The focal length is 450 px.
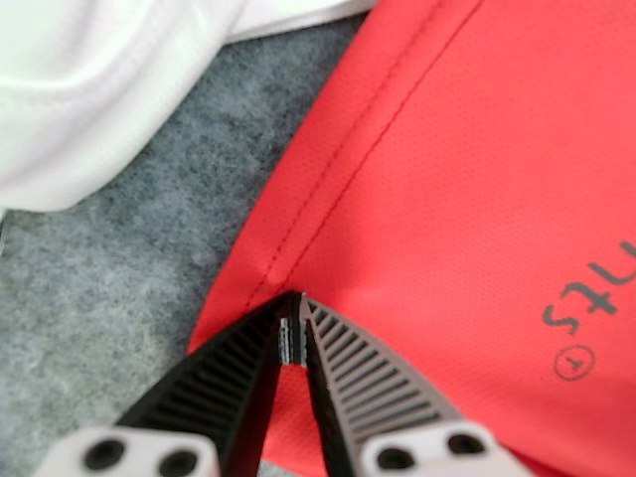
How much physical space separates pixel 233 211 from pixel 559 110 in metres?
0.102

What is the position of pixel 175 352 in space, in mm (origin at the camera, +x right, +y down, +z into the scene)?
(-48, 42, 163)

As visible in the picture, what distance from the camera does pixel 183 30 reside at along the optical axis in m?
0.118

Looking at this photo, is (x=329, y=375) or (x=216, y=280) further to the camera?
(x=216, y=280)

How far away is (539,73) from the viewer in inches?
4.86

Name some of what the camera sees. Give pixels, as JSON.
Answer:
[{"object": "white shirt", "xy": [110, 71]}]

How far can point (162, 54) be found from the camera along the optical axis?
0.119 metres

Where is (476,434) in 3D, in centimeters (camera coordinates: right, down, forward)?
(2.7, 3.2, 7.3)

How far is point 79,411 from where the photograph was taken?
168 millimetres

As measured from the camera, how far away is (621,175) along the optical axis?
130mm

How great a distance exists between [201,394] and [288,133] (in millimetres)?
84

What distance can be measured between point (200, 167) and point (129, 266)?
42 mm

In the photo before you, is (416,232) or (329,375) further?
(416,232)

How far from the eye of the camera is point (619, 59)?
12.1 cm

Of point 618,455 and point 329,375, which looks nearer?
point 329,375

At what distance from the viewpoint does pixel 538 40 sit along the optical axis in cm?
12.1

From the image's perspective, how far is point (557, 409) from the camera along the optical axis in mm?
152

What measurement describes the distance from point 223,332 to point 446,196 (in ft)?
0.243
